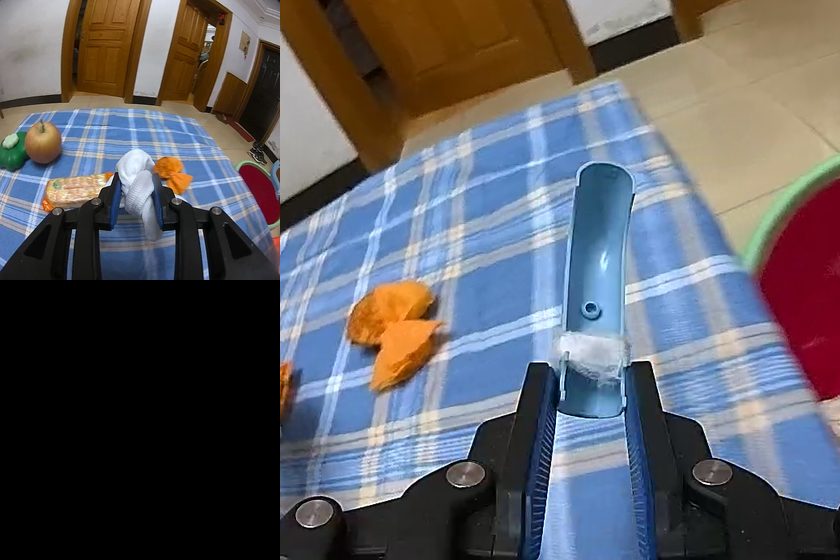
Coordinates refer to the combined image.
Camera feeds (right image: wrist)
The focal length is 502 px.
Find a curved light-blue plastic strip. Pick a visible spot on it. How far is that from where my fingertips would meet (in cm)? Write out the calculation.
Where the fingertips would meet: pixel (597, 386), depth ≈ 12.9 cm
Curved light-blue plastic strip: pixel (596, 261), depth ≈ 14.2 cm
Forward = object depth - fingertip depth = 14.2 - 12.9 = 1.3 cm
Right of the fingertips ≈ 0.0 cm
Down from the fingertips ≈ -3.3 cm
Total distance = √(forward² + right² + down²) = √(1.3² + 0.0² + (-3.3)²) = 3.5 cm
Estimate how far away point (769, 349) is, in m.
0.203
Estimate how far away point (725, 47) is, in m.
1.662
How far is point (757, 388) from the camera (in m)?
0.191
